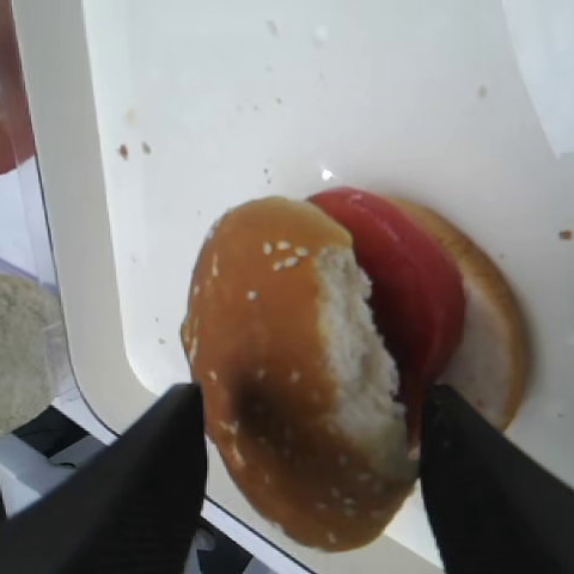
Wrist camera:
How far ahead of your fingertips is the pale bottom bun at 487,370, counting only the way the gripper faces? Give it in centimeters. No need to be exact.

3cm

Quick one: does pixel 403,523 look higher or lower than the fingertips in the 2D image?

lower

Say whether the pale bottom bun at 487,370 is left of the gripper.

no

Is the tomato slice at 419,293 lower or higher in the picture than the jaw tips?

higher

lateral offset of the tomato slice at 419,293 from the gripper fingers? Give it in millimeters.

right by 26mm

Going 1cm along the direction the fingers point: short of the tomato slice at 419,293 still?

yes

